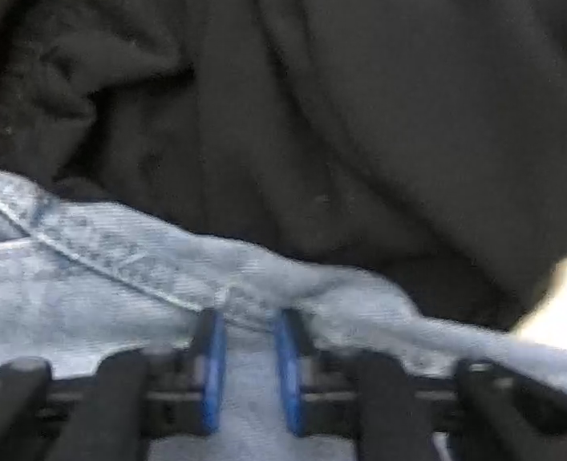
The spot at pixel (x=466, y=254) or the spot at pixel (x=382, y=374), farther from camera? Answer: The spot at pixel (x=466, y=254) is deeper.
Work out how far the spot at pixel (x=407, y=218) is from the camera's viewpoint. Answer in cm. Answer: Depth: 14.9 centimeters.
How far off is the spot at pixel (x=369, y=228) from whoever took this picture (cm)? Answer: The depth is 14.9 centimeters.
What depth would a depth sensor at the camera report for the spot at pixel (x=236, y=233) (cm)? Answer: It's about 15.2 centimeters away.
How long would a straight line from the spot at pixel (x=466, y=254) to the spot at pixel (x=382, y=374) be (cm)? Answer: About 6.3 centimeters.
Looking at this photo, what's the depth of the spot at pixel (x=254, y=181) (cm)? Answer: I'd say 14.9 centimeters.
